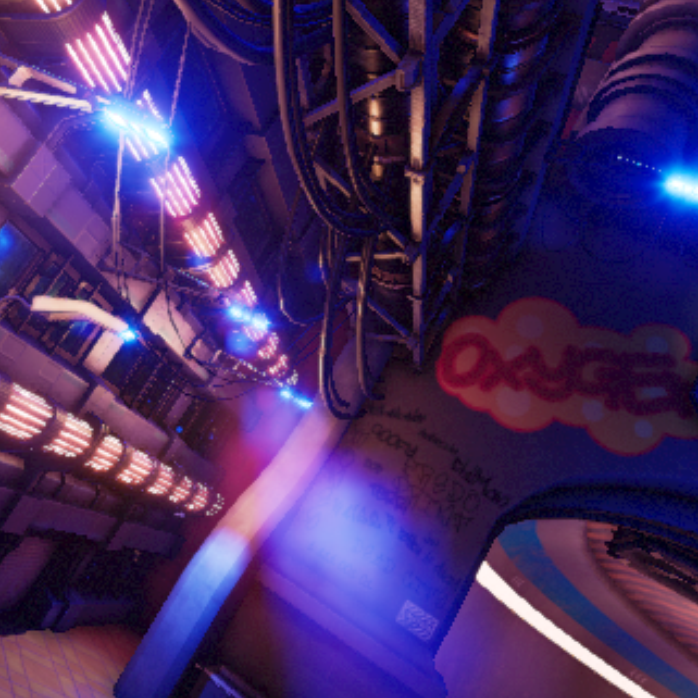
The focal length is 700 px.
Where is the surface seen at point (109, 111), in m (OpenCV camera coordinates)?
(-2.25, -2.24, 6.10)

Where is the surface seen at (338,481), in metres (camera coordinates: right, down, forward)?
(-0.48, 3.69, 20.42)

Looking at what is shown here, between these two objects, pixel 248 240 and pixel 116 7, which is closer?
pixel 116 7

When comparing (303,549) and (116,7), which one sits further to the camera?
(303,549)

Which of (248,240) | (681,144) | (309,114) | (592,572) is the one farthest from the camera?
(592,572)

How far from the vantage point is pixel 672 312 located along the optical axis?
21326 mm

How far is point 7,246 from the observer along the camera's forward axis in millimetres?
10096

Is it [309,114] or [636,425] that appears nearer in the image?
[309,114]

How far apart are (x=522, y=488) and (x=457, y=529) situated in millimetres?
2055

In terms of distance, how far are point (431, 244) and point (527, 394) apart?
6.99m

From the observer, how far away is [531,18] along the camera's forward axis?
36.8 ft

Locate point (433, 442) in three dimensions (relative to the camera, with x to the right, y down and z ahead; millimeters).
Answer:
(2167, 2533, 20596)

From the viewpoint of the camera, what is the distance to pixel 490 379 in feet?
69.1

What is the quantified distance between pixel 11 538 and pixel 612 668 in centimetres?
4341

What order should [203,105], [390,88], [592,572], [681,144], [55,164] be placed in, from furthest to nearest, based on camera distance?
[592,572] > [681,144] > [203,105] > [390,88] > [55,164]

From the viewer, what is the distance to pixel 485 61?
11.3m

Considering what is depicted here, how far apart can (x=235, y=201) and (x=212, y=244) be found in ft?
6.64

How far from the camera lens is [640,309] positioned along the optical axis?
70.2 ft

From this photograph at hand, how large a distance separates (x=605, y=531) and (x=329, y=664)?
52.5 ft

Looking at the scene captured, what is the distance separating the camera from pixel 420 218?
40.3ft

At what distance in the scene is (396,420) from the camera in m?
20.9

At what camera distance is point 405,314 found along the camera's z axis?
1789cm

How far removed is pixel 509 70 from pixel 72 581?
603 inches
